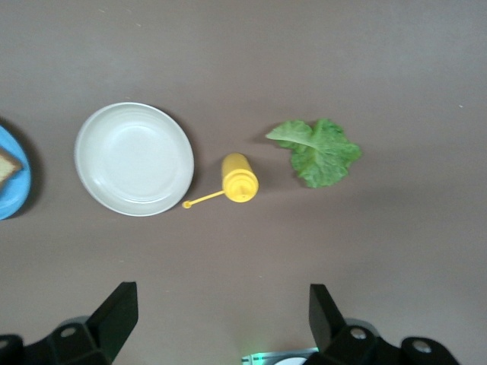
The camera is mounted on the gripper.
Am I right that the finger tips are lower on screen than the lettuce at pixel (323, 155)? Yes
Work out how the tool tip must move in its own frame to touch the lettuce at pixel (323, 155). Right: 15.1 centimeters, up: 6.8 centimeters, forward: 36.0 centimeters
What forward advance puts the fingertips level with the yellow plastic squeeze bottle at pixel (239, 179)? 23.3 centimeters
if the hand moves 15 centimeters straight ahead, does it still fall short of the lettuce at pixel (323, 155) Yes
